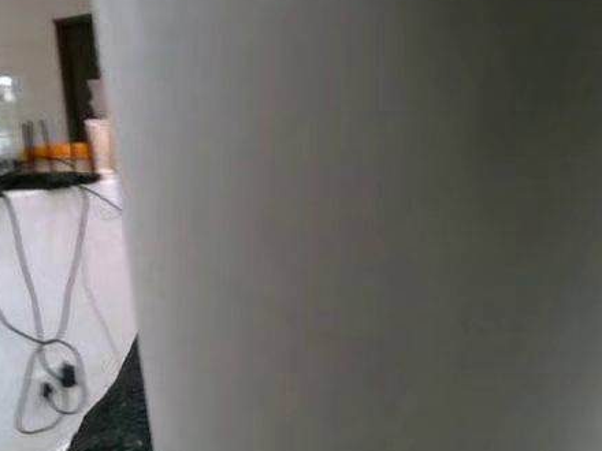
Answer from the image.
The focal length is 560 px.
Need depth of point (532,412) from the camera. Tell me briefly.
Maybe 5 cm.
the depth at point (118,110)? Tell me briefly.
I'd estimate 5 cm.
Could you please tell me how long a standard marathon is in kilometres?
About 42.2 kilometres
Depth of point (417,398) from the viewer? Tell me briefly.
Close to 5 cm.
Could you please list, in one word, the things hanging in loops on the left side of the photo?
Cables
I'd like the distance from the camera to the point seen at (363,264). Tell me briefly.
The depth is 5 cm.
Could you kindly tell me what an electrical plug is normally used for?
It is normally used to connect a device to a power outlet.
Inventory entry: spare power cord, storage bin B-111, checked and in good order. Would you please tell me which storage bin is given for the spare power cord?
The spare power cord is in storage bin B-111.
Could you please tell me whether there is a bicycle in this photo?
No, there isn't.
